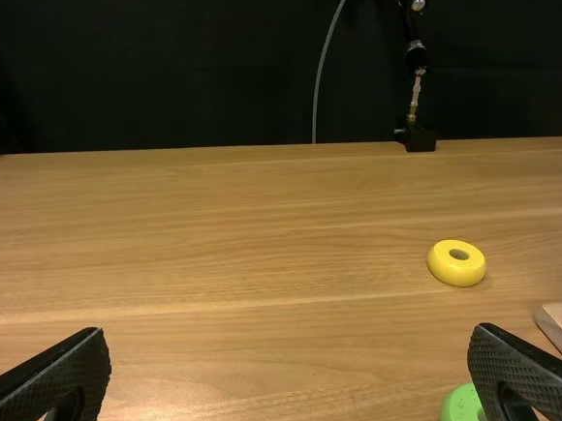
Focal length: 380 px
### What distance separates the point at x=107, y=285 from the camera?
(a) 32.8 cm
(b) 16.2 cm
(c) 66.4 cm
(a) 32.8 cm

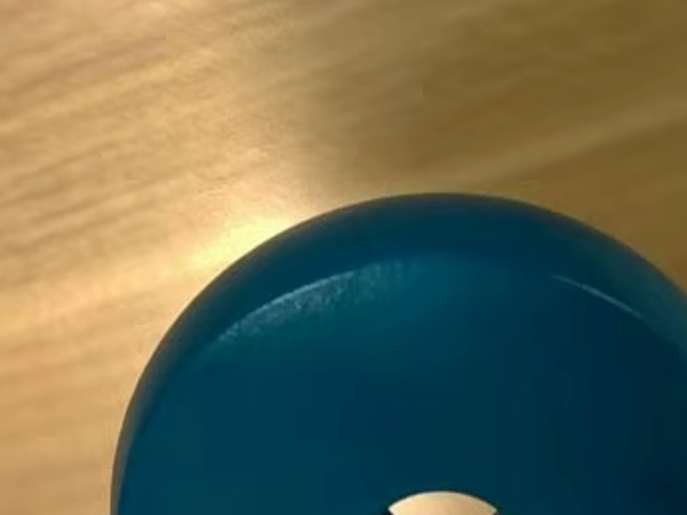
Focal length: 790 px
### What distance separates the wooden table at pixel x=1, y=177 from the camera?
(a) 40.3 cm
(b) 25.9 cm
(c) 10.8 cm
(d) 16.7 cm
(d) 16.7 cm

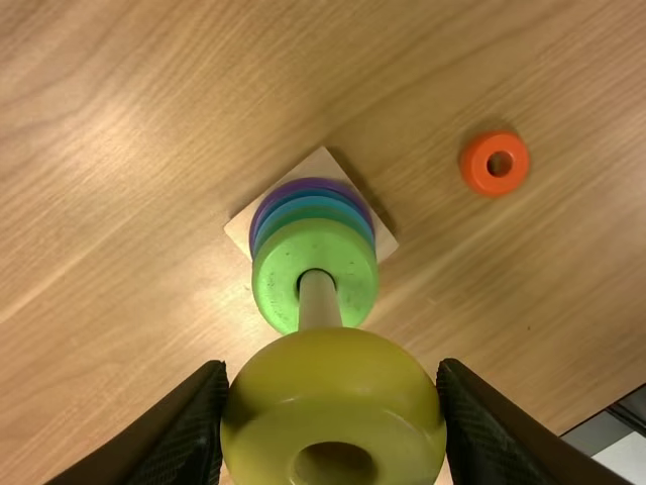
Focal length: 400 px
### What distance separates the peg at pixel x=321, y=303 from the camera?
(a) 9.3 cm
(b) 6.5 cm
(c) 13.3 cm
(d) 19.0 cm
(c) 13.3 cm

